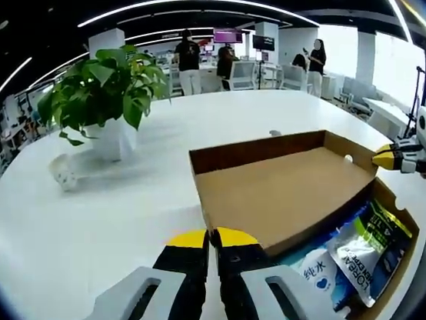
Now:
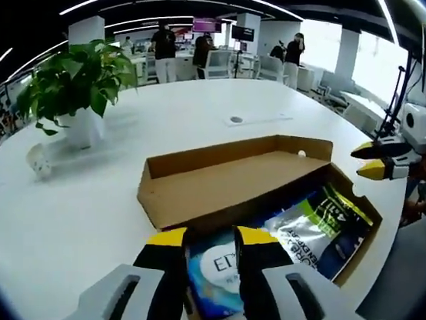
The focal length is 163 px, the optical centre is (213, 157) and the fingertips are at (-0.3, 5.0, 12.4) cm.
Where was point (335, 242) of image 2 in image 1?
[383, 257]
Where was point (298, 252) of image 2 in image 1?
[354, 270]
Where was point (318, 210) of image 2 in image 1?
[368, 226]
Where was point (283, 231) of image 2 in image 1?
[342, 250]
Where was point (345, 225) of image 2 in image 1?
[390, 240]
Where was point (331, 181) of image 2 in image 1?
[376, 196]
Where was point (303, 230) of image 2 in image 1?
[357, 248]
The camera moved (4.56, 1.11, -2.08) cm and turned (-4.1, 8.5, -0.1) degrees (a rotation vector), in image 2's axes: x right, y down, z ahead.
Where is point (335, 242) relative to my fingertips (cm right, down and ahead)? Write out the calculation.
Same point in image 1: (383, 257)
Lens distortion: too large to triangulate
Depth ≈ 14.3 cm
Right of the camera ≈ 15.8 cm
Down from the camera ≈ 11.0 cm
Offset = (right, down, depth) − fingertips = (15.8, 11.0, 14.3) − (-0.3, 5.0, 12.4) = (16.1, 6.0, 1.9) cm
Between the fingers? no
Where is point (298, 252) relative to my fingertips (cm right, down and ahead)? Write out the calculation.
Same point in image 1: (354, 270)
Lens distortion: too large to triangulate
Depth ≈ 14.5 cm
Right of the camera ≈ 9.8 cm
Down from the camera ≈ 11.0 cm
Offset = (right, down, depth) − fingertips = (9.8, 11.0, 14.5) − (-0.3, 5.0, 12.4) = (10.1, 6.0, 2.1) cm
Between the fingers? no
